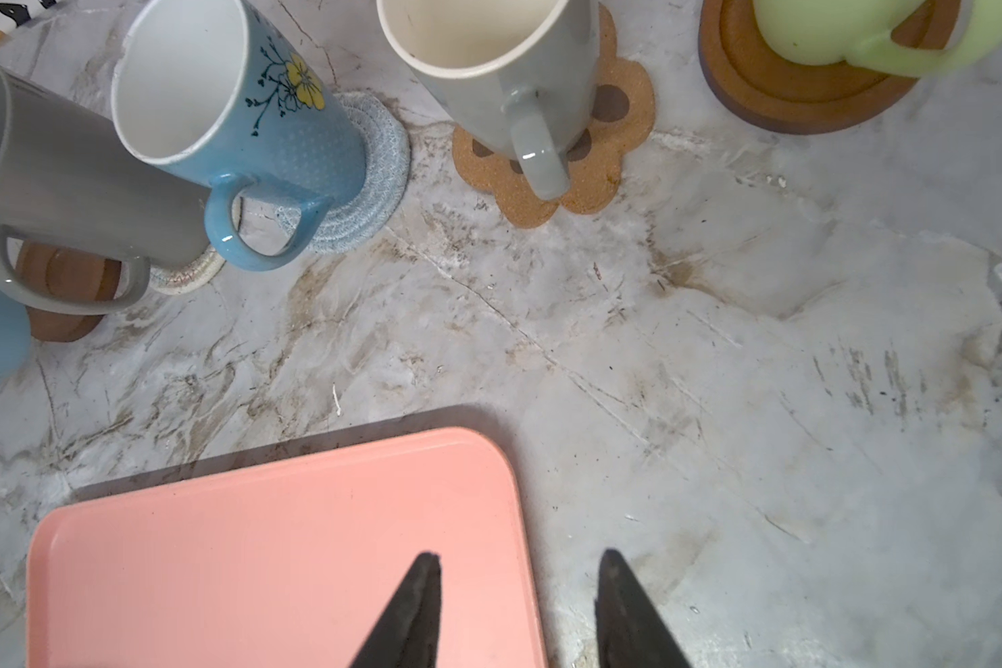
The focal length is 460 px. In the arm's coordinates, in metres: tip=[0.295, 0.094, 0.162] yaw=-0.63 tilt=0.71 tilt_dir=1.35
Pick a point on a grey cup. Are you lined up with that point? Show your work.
Grey cup: pixel (26, 169)
Spot straight below the gripper: (609, 470)
Gap right in the image ≈ -0.266 m
Gap up in the image ≈ 0.142 m
Image right, in the arm's axes = (cos(yaw), sin(yaw)) = (cos(-0.63), sin(-0.63)) = (0.808, -0.589)
Image up, in the arm's axes = (-sin(yaw), cos(yaw)) = (0.589, 0.808)
Move = gap right × image right + gap up × image up = -0.266 × (0.808, -0.589) + 0.142 × (0.589, 0.808) = (-0.131, 0.271) m
Target = tip + move = (0.295, 0.094) + (-0.131, 0.271) = (0.164, 0.365) m
Length of the move = √((-0.131)² + 0.271²) = 0.301 m
Lined up (within 0.02 m)? 0.301 ≥ 0.02, so no
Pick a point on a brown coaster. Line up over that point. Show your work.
Brown coaster: pixel (796, 98)
Spot straight below the gripper: (609, 470)
Gap right in the image ≈ 0.098 m
Gap up in the image ≈ 0.166 m
Image right, in the arm's axes = (cos(yaw), sin(yaw)) = (cos(-0.63), sin(-0.63)) = (0.808, -0.589)
Image up, in the arm's axes = (-sin(yaw), cos(yaw)) = (0.589, 0.808)
Move = gap right × image right + gap up × image up = 0.098 × (0.808, -0.589) + 0.166 × (0.589, 0.808) = (0.177, 0.076) m
Target = tip + move = (0.295, 0.094) + (0.177, 0.076) = (0.472, 0.170) m
Length of the move = √(0.177² + 0.076²) = 0.193 m
Already lined up (within 0.02 m)? 0.193 ≥ 0.02, so no
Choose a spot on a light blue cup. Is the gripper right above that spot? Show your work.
Light blue cup: pixel (292, 155)
Spot straight below the gripper: (609, 470)
Gap right in the image ≈ -0.139 m
Gap up in the image ≈ 0.147 m
Image right, in the arm's axes = (cos(yaw), sin(yaw)) = (cos(-0.63), sin(-0.63)) = (0.808, -0.589)
Image up, in the arm's axes = (-sin(yaw), cos(yaw)) = (0.589, 0.808)
Move = gap right × image right + gap up × image up = -0.139 × (0.808, -0.589) + 0.147 × (0.589, 0.808) = (-0.026, 0.201) m
Target = tip + move = (0.295, 0.094) + (-0.026, 0.201) = (0.269, 0.295) m
Length of the move = √((-0.026)² + 0.201²) = 0.203 m
Lined up (within 0.02 m)? 0.203 ≥ 0.02, so no
